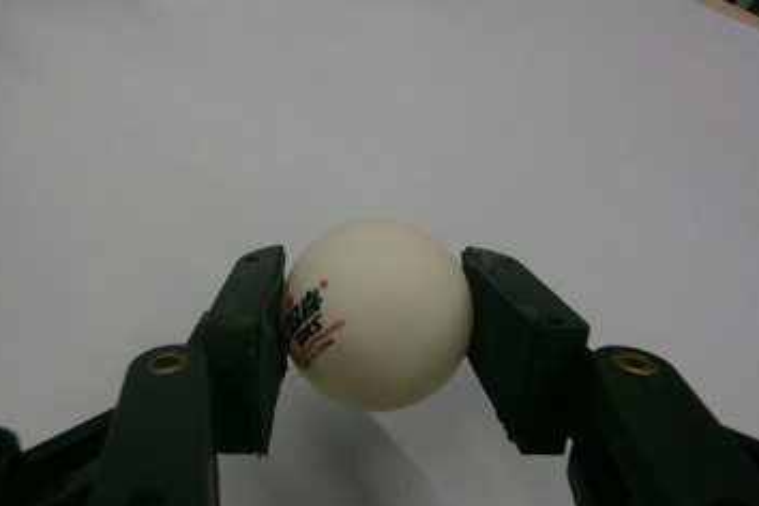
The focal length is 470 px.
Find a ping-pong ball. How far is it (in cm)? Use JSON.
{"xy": [376, 294], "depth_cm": 6.8}
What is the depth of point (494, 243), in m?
0.173
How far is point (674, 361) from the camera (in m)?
0.152
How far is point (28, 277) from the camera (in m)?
0.145
